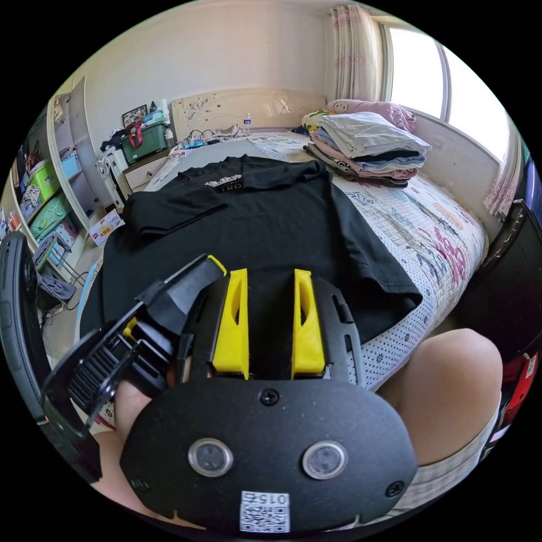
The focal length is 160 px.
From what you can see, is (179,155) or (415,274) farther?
(179,155)

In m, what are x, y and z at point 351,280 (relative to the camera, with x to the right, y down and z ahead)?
(0.085, 0.005, 0.161)

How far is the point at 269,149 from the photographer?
0.68m

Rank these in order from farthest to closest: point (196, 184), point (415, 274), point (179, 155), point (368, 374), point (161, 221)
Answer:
point (179, 155)
point (196, 184)
point (161, 221)
point (415, 274)
point (368, 374)

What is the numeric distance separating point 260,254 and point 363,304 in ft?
0.45

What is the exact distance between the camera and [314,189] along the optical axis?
0.32 metres

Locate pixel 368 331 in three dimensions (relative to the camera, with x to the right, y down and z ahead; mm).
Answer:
(96, 56, 138)

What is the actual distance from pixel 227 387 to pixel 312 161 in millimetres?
502

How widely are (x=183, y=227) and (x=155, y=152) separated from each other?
1817 mm

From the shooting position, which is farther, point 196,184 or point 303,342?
point 196,184

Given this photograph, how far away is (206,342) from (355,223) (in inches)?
10.27

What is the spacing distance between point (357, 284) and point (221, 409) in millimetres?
161

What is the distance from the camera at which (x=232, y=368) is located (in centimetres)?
5.9

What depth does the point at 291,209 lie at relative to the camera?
0.895 ft

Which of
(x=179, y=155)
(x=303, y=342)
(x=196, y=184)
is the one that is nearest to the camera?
(x=303, y=342)

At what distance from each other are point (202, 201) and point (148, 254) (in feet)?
0.50

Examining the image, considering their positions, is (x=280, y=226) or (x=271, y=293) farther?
(x=280, y=226)

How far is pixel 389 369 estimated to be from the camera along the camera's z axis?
0.424 feet

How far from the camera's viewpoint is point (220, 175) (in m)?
0.41

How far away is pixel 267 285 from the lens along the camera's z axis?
0.579 feet

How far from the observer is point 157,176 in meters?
0.62

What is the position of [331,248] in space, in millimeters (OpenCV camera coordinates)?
(79, -37, 204)

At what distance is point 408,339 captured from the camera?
14.2 centimetres
